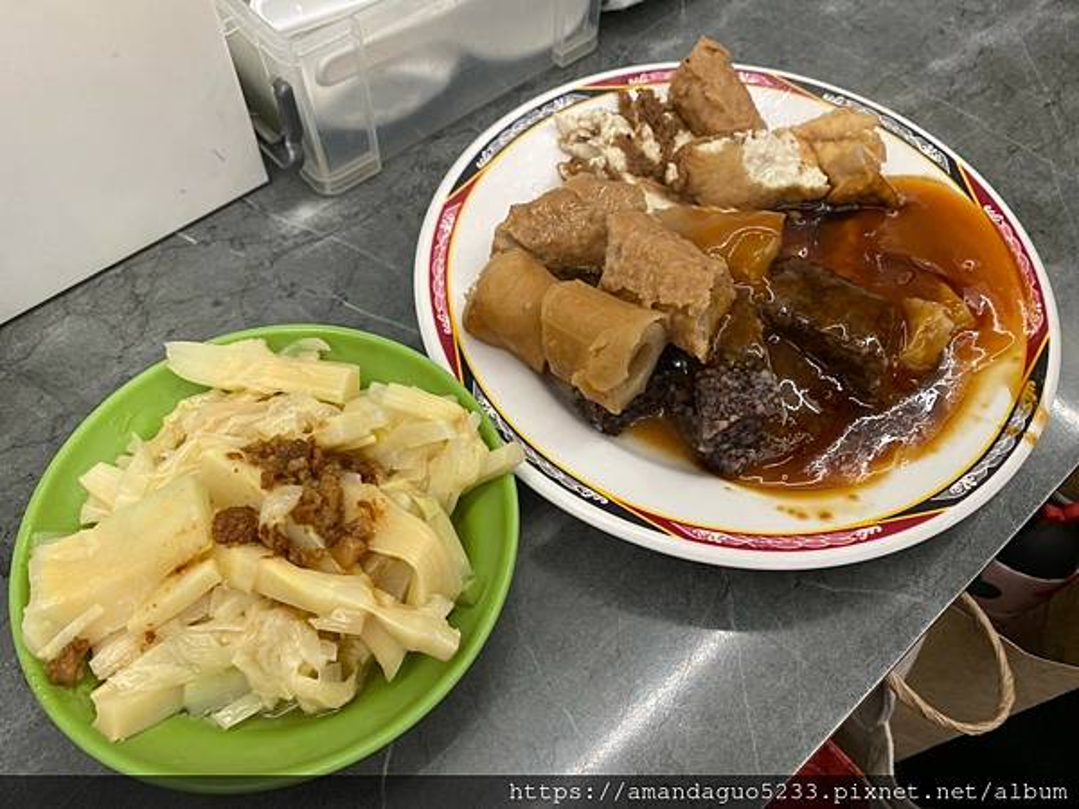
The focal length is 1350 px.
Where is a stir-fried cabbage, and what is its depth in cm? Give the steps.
Position in the image: (250, 590)
Opposite edges: (42, 658), (477, 432)
Apparent size = √((477 − 42)² + (658 − 432)²) = 490 px
True size ≈ 15.2 cm
Depth = focal length × true size ÷ apparent size = 1350 × 15.2 ÷ 490 = 41.9 cm
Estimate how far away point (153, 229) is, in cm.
57.1
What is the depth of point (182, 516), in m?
0.416
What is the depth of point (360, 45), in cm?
55.0
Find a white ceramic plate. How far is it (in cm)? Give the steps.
Position in the image: (686, 489)
Opposite edges: (416, 252), (1015, 468)
Apparent size = √((1015 − 416)² + (468 − 252)²) = 637 px
True size ≈ 23.1 cm
Depth = focal length × true size ÷ apparent size = 1350 × 23.1 ÷ 637 = 49.0 cm
